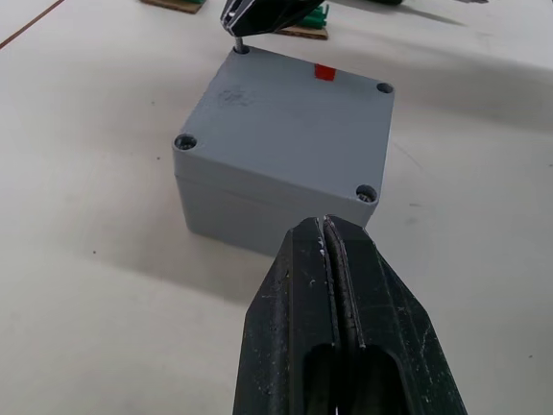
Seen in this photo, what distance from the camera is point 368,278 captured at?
0.223ft

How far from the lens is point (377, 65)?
0.866 feet

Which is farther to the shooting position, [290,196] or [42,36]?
[42,36]

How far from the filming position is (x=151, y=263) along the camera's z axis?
163 millimetres

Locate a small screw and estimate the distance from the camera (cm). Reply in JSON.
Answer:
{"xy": [239, 42], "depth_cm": 16.0}

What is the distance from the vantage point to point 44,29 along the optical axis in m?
0.242

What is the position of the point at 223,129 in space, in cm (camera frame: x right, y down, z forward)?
(-1.9, -2.8, 13.4)

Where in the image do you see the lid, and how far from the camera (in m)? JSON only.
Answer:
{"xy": [285, 113], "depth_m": 0.142}

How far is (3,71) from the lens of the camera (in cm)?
21.6

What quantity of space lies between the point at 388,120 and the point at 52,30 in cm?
22.5

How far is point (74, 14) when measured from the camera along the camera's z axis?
254 millimetres

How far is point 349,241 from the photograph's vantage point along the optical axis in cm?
7.6

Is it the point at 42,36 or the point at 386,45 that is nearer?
the point at 42,36

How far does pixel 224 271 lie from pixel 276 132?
65 millimetres

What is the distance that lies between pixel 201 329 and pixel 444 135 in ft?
0.593

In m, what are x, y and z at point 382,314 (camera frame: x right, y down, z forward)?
(0.017, 0.017, 0.062)

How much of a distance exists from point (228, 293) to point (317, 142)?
0.072 m

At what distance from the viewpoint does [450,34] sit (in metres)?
0.304

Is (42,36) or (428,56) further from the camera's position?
(428,56)
